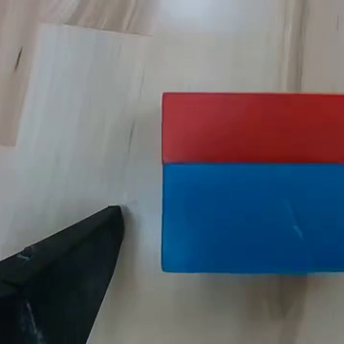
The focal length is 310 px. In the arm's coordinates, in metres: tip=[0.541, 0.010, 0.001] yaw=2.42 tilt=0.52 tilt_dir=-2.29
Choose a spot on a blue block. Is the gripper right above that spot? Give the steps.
Blue block: pixel (272, 218)
Going straight down, the gripper lands at: (243, 222)
Error right in the image: about 0.005 m
Error up in the image: about 0.002 m
Image right, in the arm's axes = (cos(yaw), sin(yaw)) = (cos(2.42), sin(2.42)) = (-0.751, 0.661)
Image up, in the arm's axes = (-sin(yaw), cos(yaw)) = (-0.661, -0.751)
Move = error right * image right + error up * image up = 0.005 * (-0.751, 0.661) + 0.002 * (-0.661, -0.751) = (-0.005, 0.002) m
Goal = tip + move = (0.541, 0.010) + (-0.005, 0.002) = (0.536, 0.012) m
Distance to move = sqrt((-0.005)^2 + 0.002^2) = 0.005 m
Lined up (within 0.02 m)? 0.005 < 0.02, so yes
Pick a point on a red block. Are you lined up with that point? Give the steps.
Red block: pixel (276, 128)
Going straight down, the gripper lands at: (243, 222)
Error right in the image: about 0.009 m
Error up in the image: about 0.029 m
Image right, in the arm's axes = (cos(yaw), sin(yaw)) = (cos(2.42), sin(2.42)) = (-0.751, 0.661)
Image up, in the arm's axes = (-sin(yaw), cos(yaw)) = (-0.661, -0.751)
Move = error right * image right + error up * image up = 0.009 * (-0.751, 0.661) + 0.029 * (-0.661, -0.751) = (-0.026, -0.016) m
Goal = tip + move = (0.541, 0.010) + (-0.026, -0.016) = (0.515, -0.006) m
Distance to move = sqrt((-0.026)^2 + (-0.016)^2) = 0.031 m
Lined up (within 0.02 m)? 0.031 >= 0.02, so no
